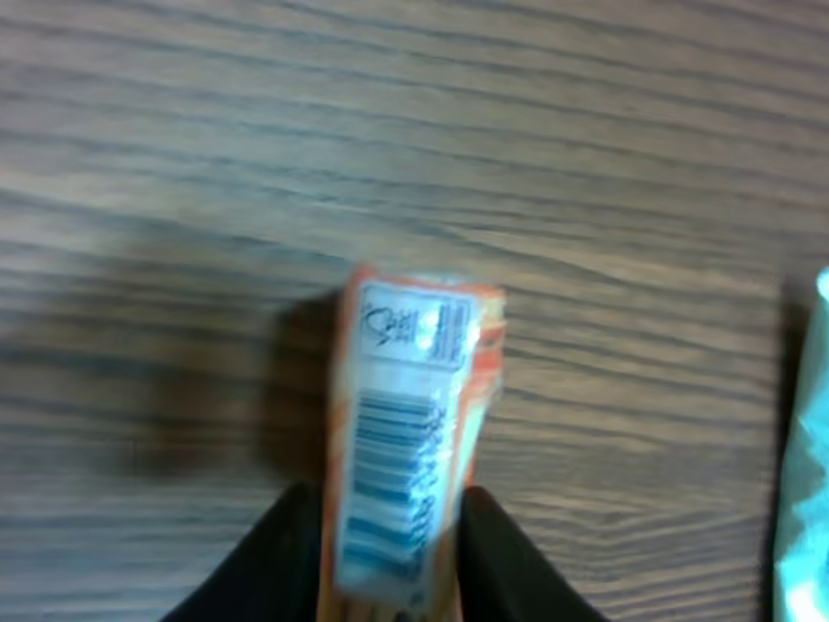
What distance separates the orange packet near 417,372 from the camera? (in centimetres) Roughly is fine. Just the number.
8
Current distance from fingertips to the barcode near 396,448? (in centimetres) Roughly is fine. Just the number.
2
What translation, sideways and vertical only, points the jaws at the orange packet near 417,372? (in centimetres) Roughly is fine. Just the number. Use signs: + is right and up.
0, 3
